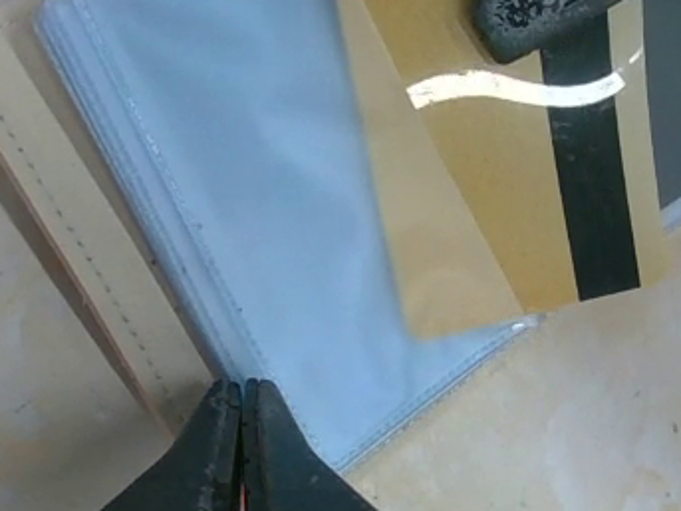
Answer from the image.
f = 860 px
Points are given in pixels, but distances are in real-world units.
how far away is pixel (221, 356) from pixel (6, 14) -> approx. 6.9 cm
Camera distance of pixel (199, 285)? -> approx. 14.5 cm
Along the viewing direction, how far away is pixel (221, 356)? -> approx. 14.7 cm
